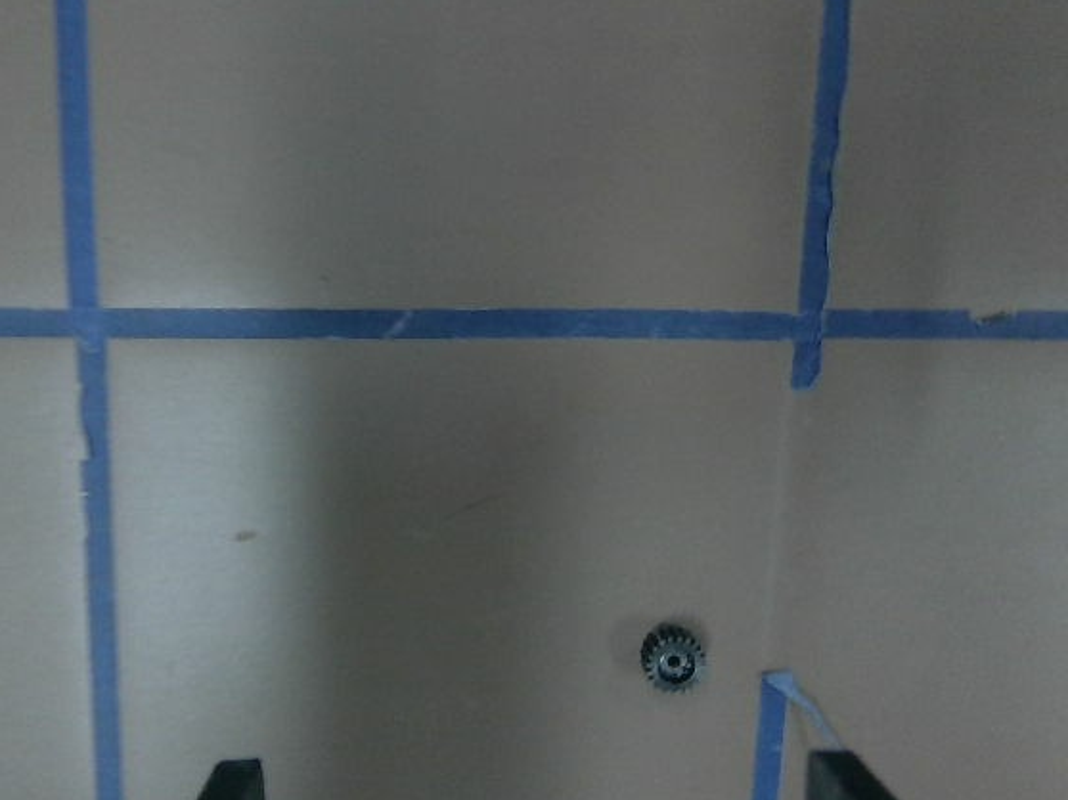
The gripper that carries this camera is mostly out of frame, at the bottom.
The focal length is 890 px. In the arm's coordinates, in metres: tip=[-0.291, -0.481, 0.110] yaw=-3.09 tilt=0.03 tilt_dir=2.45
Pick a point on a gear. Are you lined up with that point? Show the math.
Gear: at (674, 657)
Going straight down, the gripper lands at: (488, 561)
Gap right in the image ≈ 0.065 m
Gap up in the image ≈ -0.036 m
Image right, in the arm's axes = (cos(yaw), sin(yaw)) = (cos(-3.09), sin(-3.09)) = (-0.999, -0.052)
Image up, in the arm's axes = (-sin(yaw), cos(yaw)) = (0.052, -0.999)
Move = gap right × image right + gap up × image up = 0.065 × (-0.999, -0.052) + (-0.036) × (0.052, -0.999) = (-0.067, 0.033) m
New position = tip + move = (-0.291, -0.481) + (-0.067, 0.033) = (-0.358, -0.448) m
Distance to move = √((-0.067)² + 0.033²) = 0.075 m
Lined up (within 0.02 m)? 0.075 ≥ 0.02, so no
